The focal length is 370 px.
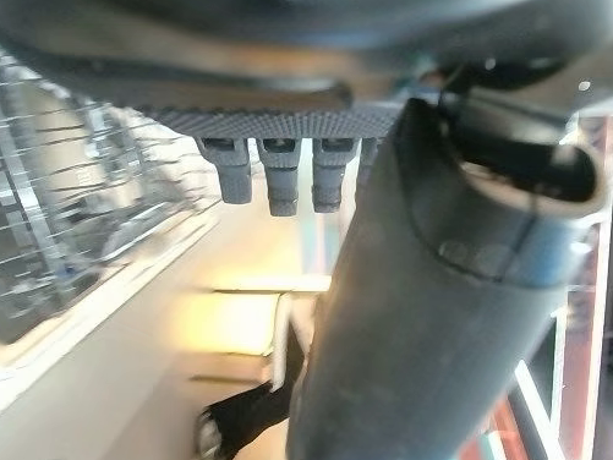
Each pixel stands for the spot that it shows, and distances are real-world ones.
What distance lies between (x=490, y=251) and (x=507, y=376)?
2.6cm

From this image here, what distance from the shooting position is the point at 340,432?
74mm

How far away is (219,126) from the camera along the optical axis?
0.285 ft

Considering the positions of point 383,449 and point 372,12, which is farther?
point 383,449

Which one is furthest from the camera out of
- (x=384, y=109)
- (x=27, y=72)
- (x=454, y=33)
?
(x=27, y=72)

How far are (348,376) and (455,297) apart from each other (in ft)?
0.090

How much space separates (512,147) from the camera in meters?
0.048

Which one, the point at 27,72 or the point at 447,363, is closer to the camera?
the point at 447,363

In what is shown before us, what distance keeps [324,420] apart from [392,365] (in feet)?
0.082

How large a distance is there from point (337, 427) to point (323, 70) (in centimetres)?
6.6

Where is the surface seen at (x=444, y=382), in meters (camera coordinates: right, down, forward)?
(0.022, 0.024, 0.058)

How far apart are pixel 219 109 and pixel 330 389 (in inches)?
2.25

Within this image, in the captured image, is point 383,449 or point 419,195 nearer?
point 419,195

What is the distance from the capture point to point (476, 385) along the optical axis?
58 millimetres

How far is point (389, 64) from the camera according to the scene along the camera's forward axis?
2.11 inches

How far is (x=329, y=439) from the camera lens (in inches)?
3.03

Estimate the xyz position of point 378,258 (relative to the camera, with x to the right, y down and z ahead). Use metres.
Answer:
(0.011, 0.005, 0.056)

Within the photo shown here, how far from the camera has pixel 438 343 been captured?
5.5 cm

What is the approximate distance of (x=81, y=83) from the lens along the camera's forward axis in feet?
0.202

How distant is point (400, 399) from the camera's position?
6.2 centimetres

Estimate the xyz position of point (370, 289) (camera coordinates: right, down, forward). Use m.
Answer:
(0.010, 0.010, 0.059)

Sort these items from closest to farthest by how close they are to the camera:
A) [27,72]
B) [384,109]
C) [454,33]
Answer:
1. [454,33]
2. [384,109]
3. [27,72]

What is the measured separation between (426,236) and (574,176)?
0.022 metres
